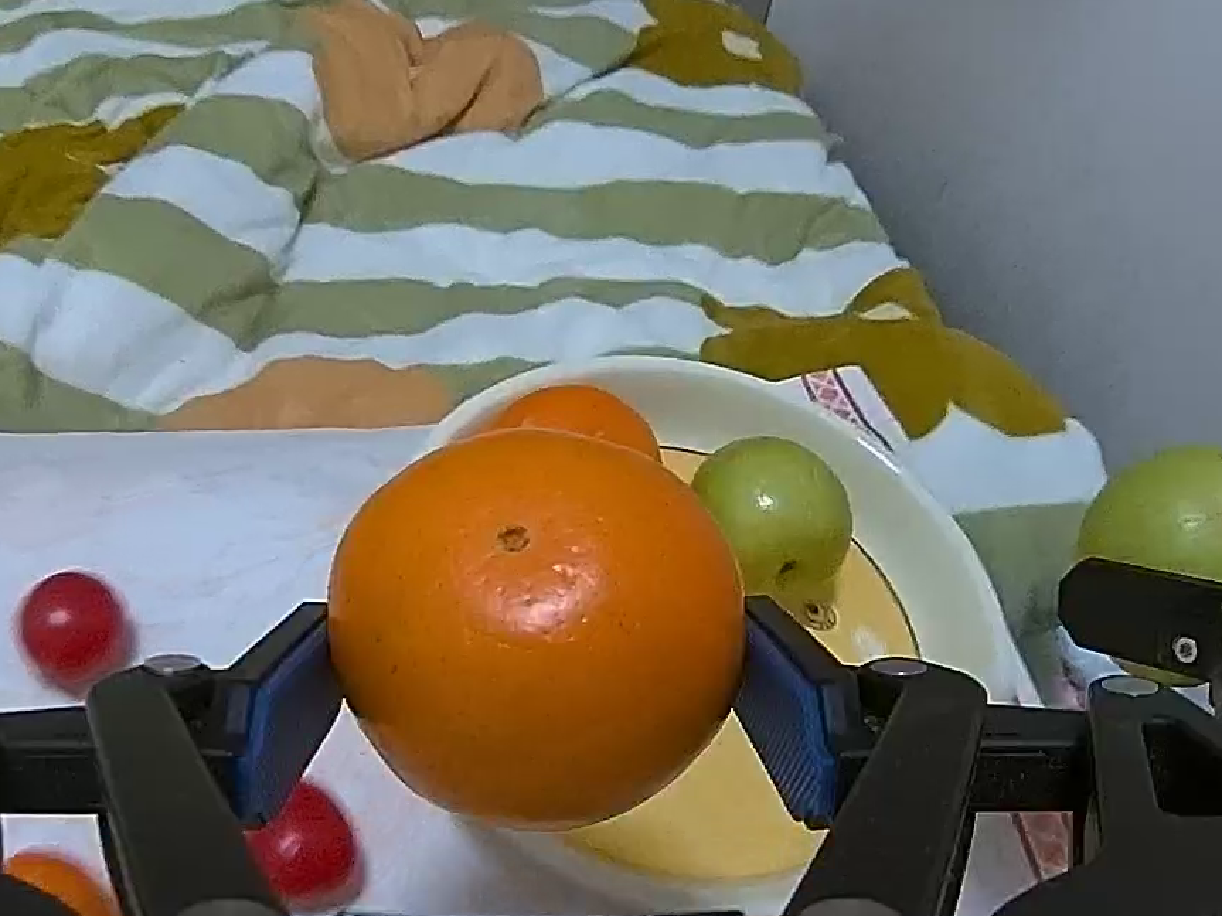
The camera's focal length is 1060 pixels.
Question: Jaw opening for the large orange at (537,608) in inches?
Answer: Roughly 2 inches

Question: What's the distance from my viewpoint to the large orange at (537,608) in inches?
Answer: Roughly 5 inches

